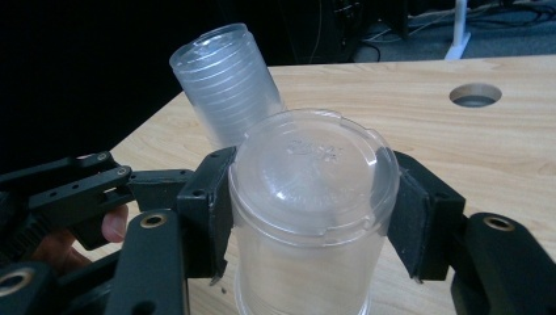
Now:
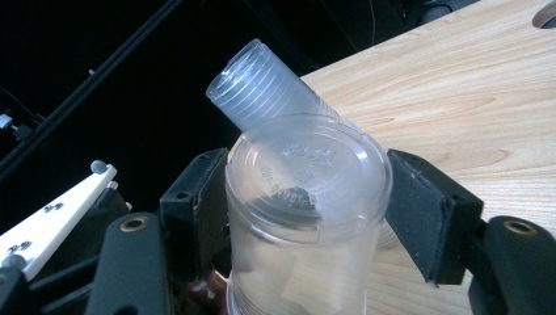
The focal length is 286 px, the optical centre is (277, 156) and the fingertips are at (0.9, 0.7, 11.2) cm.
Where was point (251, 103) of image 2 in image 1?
[222, 90]
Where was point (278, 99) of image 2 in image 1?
[252, 95]
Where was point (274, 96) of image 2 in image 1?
[248, 92]
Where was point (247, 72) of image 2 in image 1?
[227, 58]
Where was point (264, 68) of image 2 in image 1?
[246, 60]
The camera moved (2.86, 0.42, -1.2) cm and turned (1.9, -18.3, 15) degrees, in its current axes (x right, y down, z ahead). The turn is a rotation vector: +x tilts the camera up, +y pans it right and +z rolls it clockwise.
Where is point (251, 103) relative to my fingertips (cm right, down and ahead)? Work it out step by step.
In image 1: (222, 90)
Lens distortion: small
With the camera's turn undone = (222, 90) rotated by (-1.9, 18.3, -15) degrees = (300, 105)
Disparity in x = 300 − 251 = 49 px
Pixels from centre = 300 − 277 = 23 px
Depth = (focal length × move right − pixels from centre × move ahead) / disparity = (286 × 2.86 − 23 × (-1.2)) / 49 = (817.96 − (-27.6)) / 49 = 845.56 / 49 = 17.3 cm
Right of the camera = (x − centre x) × depth / focal length = (251 − 277) × 17.3 / 286 = -1.6 cm
Down from the camera = (y − centre y) × depth / focal length = (103 − 156) × 17.3 / 286 = -3.2 cm
Offset = (right, down, depth) − fingertips = (-1.6, -3.2, 17.3) − (0.9, 0.7, 11.2) = (-2.5, -3.9, 6.1) cm
Would closing now pinch that exact spot? no
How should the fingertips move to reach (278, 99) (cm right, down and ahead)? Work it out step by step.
In image 1: (252, 95)
Lens distortion: small
With the camera's turn undone = (252, 95) rotated by (-1.9, 18.3, -15) degrees = (329, 101)
Disparity in x = 329 − 278 = 51 px
Pixels from centre = 329 − 277 = 52 px
Depth = (focal length × move right − pixels from centre × move ahead) / disparity = (286 × 2.86 − 52 × (-1.2)) / 51 = (817.96 − (-62.4)) / 51 = 880.36 / 51 = 17.3 cm
Right of the camera = (x − centre x) × depth / focal length = (278 − 277) × 17.3 / 286 = 0.1 cm
Down from the camera = (y − centre y) × depth / focal length = (99 − 156) × 17.3 / 286 = -3.4 cm
Offset = (right, down, depth) − fingertips = (0.1, -3.4, 17.3) − (0.9, 0.7, 11.2) = (-0.8, -4.1, 6.1) cm
Would closing now pinch that exact spot? no
